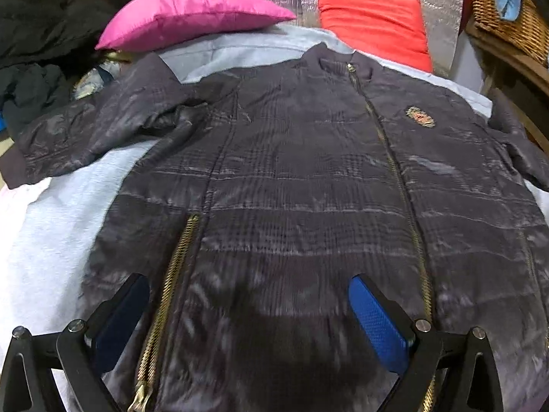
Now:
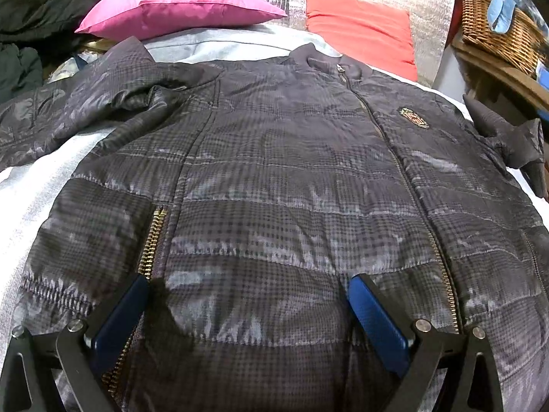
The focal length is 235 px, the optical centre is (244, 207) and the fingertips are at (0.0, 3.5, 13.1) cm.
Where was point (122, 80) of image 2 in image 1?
[151, 103]
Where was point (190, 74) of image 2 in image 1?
[210, 92]
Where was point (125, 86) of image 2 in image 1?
[154, 109]
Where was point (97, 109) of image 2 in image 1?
[131, 130]
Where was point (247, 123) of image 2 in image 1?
[262, 137]
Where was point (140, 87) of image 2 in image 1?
[167, 108]
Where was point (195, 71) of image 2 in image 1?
[214, 88]
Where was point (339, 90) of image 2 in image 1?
[348, 93]
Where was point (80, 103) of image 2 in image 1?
[113, 123]
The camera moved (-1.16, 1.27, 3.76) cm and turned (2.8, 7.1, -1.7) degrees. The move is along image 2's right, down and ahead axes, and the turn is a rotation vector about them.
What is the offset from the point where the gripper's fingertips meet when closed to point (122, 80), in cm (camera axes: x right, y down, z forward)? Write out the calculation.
In image 1: (151, 103)
Lens distortion: too large to triangulate
Depth by eye ≈ 17.7 cm
Right of the camera ≈ -11.5 cm
Down from the camera ≈ -12.0 cm
From the fingertips = (right, down, depth) − fingertips = (-11.5, -12.0, 17.7) − (0.0, 3.5, 13.1) = (-11.5, -15.5, 4.6) cm
If I closed now, would that point be between the fingertips? no
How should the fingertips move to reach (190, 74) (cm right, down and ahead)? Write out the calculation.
In image 1: (210, 92)
Lens distortion: too large to triangulate
Depth by eye ≈ 21.5 cm
Right of the camera ≈ -5.7 cm
Down from the camera ≈ -14.0 cm
From the fingertips = (right, down, depth) − fingertips = (-5.7, -14.0, 21.5) − (0.0, 3.5, 13.1) = (-5.7, -17.5, 8.4) cm
If I closed now, would that point be between the fingertips? no
